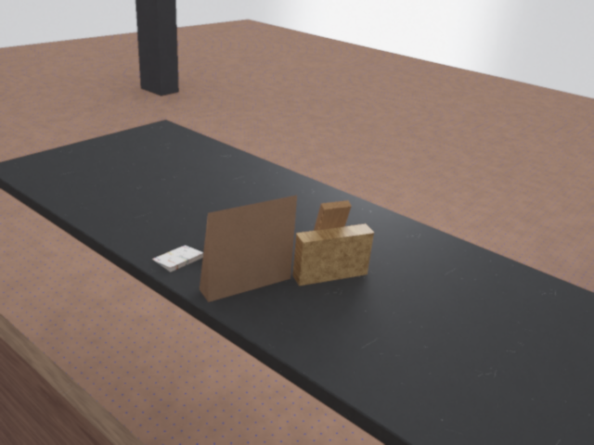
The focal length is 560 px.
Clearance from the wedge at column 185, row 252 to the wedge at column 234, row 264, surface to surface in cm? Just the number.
7.4

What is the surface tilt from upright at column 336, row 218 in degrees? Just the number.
16

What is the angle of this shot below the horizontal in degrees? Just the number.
29

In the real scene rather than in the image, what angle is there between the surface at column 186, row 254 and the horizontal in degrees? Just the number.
9

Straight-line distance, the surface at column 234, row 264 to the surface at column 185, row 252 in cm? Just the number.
16.2

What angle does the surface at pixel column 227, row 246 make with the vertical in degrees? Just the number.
0

